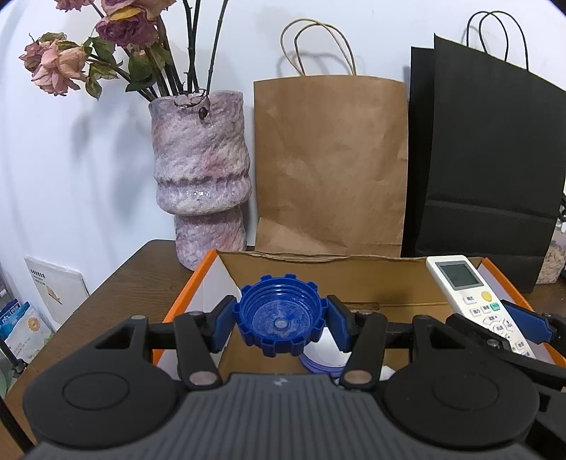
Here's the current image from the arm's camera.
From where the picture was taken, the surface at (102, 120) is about 0.394 meters away.
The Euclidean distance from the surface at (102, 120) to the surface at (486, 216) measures 0.655 meters.
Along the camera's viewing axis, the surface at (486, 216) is 0.255 meters out.
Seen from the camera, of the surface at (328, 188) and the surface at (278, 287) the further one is the surface at (328, 188).
